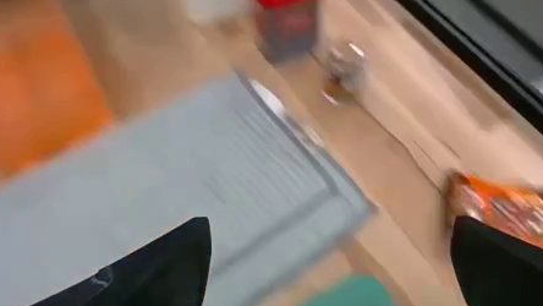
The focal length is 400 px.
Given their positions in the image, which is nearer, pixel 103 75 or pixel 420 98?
pixel 420 98

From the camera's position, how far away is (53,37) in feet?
1.583

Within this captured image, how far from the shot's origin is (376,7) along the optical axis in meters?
0.483

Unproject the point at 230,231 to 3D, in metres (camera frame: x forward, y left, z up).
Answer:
(0.342, 0.034, -0.067)

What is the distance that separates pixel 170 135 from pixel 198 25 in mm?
157

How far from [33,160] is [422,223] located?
0.363 metres

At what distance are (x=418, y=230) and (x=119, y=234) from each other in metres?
0.257

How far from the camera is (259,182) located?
1.195 feet

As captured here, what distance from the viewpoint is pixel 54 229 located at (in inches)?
13.87

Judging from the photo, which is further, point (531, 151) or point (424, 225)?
point (531, 151)

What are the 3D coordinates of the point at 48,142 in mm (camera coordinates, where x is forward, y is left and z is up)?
(400, 214, 10)

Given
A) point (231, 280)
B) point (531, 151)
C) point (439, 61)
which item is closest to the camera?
point (231, 280)

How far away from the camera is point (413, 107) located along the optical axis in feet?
1.324

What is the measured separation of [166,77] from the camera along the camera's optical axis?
44.2 centimetres

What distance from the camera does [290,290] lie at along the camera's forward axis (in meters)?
0.316

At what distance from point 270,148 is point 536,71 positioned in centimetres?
154.7

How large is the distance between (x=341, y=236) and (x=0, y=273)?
28.1 centimetres

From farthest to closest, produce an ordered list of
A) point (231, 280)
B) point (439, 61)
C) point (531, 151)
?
1. point (439, 61)
2. point (531, 151)
3. point (231, 280)

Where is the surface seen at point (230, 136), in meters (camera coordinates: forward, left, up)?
(0.391, 0.039, 0.016)

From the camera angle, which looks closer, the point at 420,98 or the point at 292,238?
the point at 292,238

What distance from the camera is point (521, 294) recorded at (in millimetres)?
74

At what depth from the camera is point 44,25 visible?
1.619 feet

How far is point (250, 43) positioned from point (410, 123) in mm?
201
